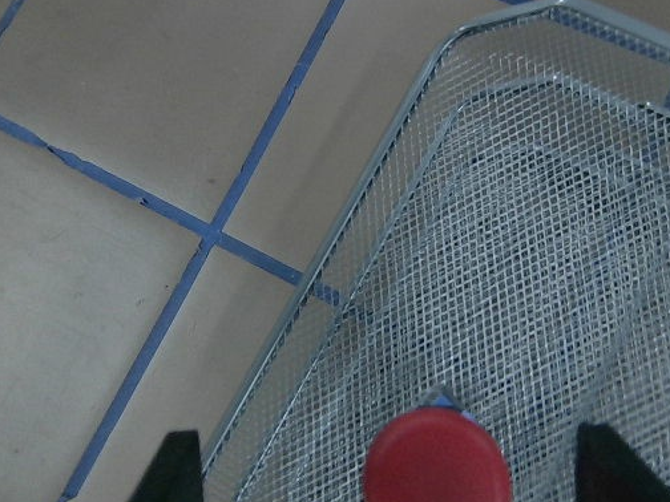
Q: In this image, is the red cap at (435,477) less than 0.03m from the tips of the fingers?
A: Yes.
